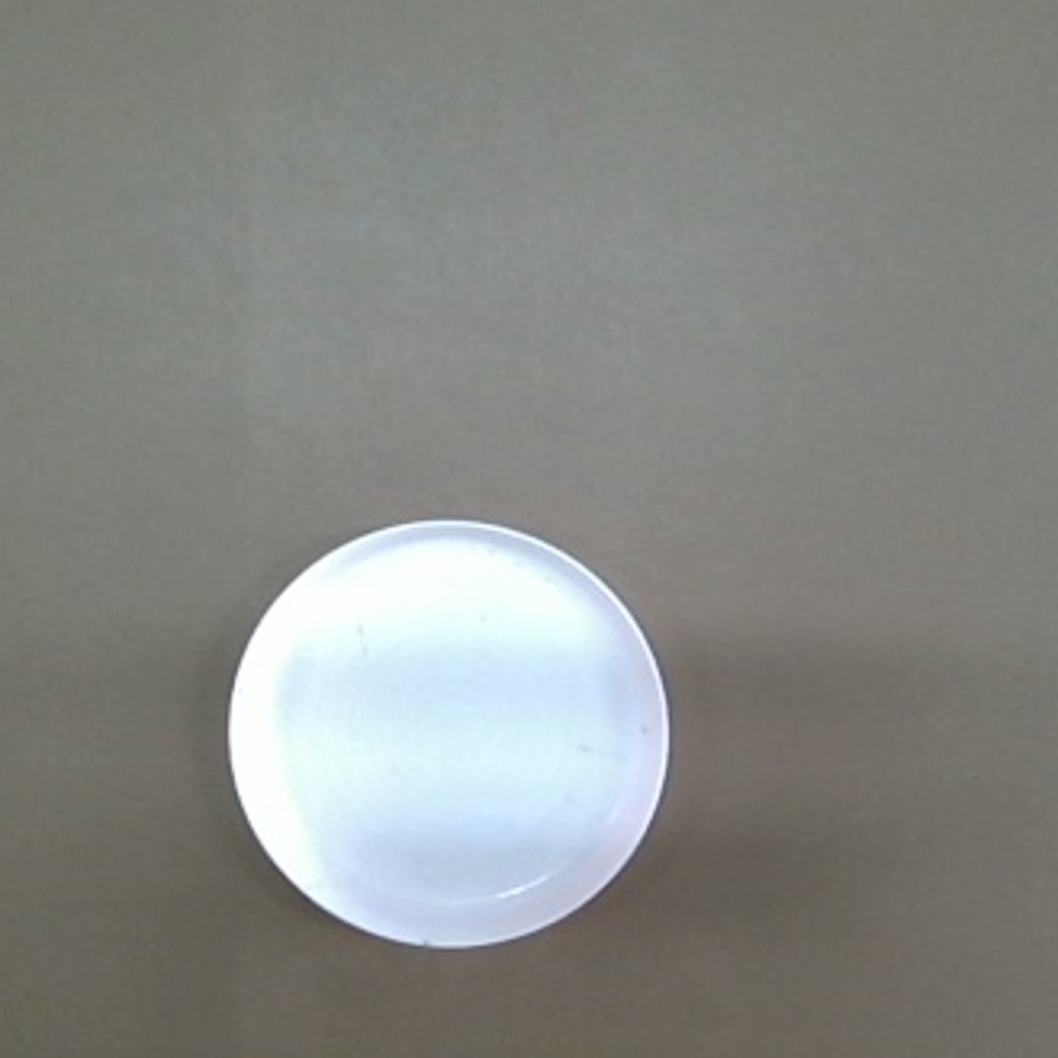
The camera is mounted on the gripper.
Ignore everything else; how wide is the plate at (448, 699) in cm? Return JSON.
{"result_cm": 18.6}
Where along the depth axis is the plate at (448, 699), counting from the camera in cm? Return JSON.
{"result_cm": 54.0}
